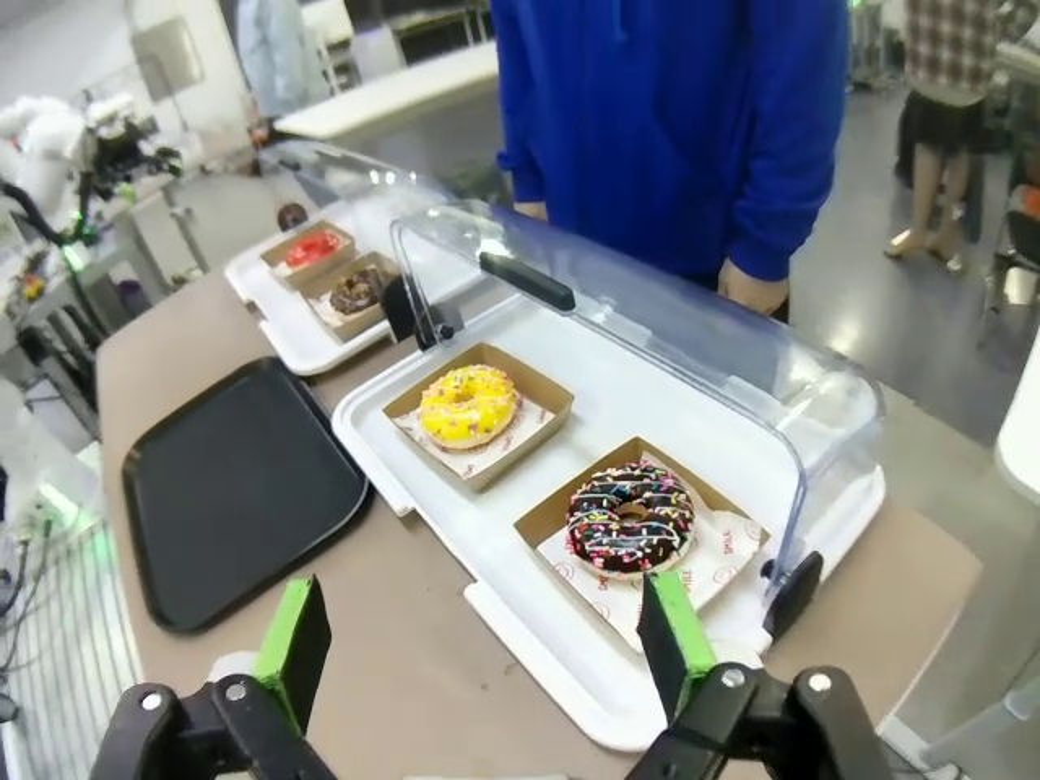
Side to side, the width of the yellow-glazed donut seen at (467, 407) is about 91mm.
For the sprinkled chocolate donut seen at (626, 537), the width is 91mm.
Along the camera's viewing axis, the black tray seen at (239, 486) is 580mm out.
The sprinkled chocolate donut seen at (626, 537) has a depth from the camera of 399mm.
